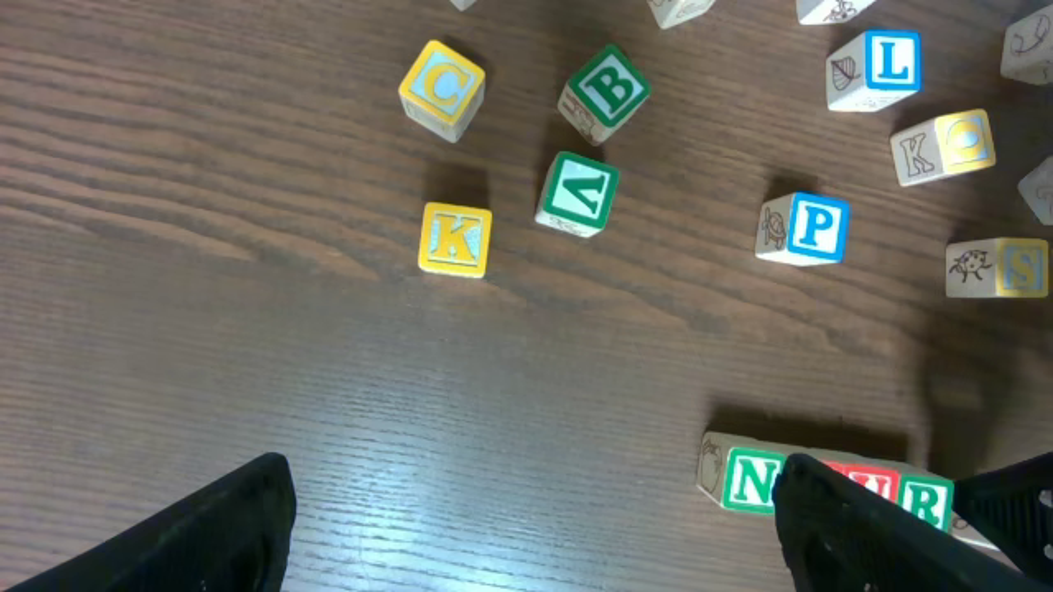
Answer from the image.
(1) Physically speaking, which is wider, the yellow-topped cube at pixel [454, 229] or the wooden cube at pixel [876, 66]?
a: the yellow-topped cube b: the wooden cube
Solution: b
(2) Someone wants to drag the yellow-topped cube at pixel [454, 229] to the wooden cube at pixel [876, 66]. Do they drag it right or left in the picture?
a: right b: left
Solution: a
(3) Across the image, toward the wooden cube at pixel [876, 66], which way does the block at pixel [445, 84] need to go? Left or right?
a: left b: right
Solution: b
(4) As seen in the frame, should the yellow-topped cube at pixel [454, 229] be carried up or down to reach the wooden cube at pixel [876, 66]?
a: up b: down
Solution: a
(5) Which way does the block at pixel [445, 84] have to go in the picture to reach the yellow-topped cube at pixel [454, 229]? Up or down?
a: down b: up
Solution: a
